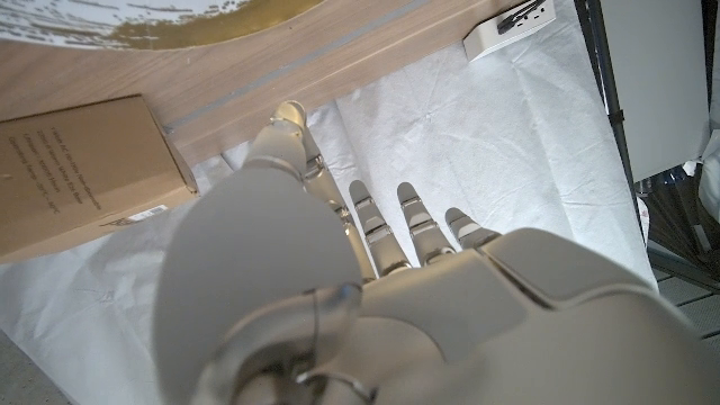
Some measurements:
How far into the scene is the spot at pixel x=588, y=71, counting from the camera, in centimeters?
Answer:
approximately 54.9 centimeters
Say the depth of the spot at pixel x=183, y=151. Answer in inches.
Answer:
approximately 16.8 inches
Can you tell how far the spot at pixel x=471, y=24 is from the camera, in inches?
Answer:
approximately 17.9 inches
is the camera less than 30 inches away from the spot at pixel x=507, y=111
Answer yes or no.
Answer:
yes
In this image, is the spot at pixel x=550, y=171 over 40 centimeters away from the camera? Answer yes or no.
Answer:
yes
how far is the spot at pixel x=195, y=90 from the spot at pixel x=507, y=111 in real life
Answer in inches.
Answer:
approximately 23.7 inches
